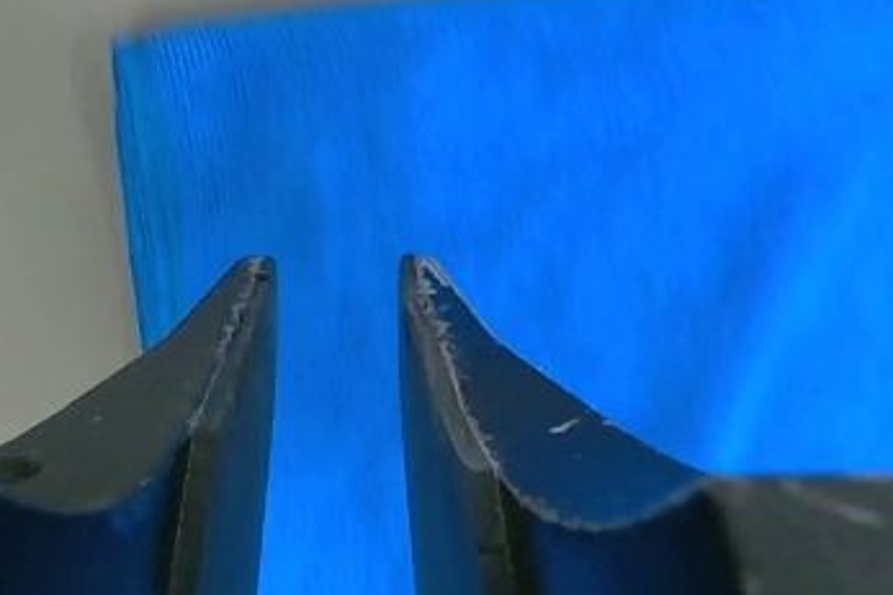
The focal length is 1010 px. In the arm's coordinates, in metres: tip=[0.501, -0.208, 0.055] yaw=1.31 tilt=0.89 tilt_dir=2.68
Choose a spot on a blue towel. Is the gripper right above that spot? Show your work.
Blue towel: at (809, 227)
Going straight down, the gripper lands at: (300, 264)
Gap right in the picture: about 0.099 m
Gap up in the picture: about 0.004 m
Picture right, in the arm's axes = (cos(yaw), sin(yaw)) = (cos(1.31), sin(1.31)) = (0.258, 0.966)
Picture up, in the arm's axes = (-sin(yaw), cos(yaw)) = (-0.966, 0.258)
Move = gap right * picture right + gap up * picture up = 0.099 * (0.258, 0.966) + 0.004 * (-0.966, 0.258) = (0.022, 0.097) m
New position = tip + move = (0.501, -0.208) + (0.022, 0.097) = (0.523, -0.111) m
Distance to move = sqrt(0.022^2 + 0.097^2) = 0.099 m
Lined up (within 0.02 m)? 0.099 >= 0.02, so no
